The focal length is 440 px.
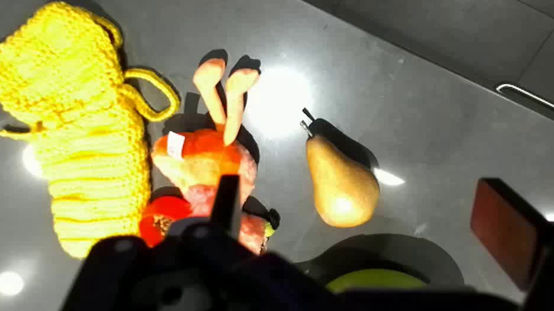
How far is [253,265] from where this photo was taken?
9.4 centimetres

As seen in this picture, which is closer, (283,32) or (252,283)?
(252,283)

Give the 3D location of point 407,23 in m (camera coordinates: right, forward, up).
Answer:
(0.397, 1.311, 0.400)

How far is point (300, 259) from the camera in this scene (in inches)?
20.73

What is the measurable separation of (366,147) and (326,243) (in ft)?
0.419

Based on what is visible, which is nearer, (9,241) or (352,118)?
(352,118)

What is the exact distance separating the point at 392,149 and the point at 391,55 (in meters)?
0.101

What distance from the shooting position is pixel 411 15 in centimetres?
130.1

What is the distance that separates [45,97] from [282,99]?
24.2 centimetres

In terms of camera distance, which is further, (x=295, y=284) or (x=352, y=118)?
(x=352, y=118)

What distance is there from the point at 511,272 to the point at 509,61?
1397 millimetres

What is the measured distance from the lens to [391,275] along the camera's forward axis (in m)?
0.492

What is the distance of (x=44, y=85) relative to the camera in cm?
43.9

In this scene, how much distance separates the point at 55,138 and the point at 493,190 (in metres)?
0.436

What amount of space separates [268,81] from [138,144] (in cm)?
15.3

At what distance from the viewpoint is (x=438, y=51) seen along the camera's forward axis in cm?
133.9

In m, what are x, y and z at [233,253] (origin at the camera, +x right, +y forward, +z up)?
(-0.010, 0.105, -0.023)

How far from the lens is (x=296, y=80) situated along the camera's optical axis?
444 mm

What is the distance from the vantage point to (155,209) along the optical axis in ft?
1.600

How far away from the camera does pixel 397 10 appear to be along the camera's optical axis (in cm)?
129.7

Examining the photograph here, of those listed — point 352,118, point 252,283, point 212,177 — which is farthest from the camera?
point 352,118

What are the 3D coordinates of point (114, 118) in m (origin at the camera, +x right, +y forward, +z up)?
(-0.165, 0.443, 0.038)

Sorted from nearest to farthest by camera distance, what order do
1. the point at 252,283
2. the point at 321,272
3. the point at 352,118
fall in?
1. the point at 252,283
2. the point at 352,118
3. the point at 321,272
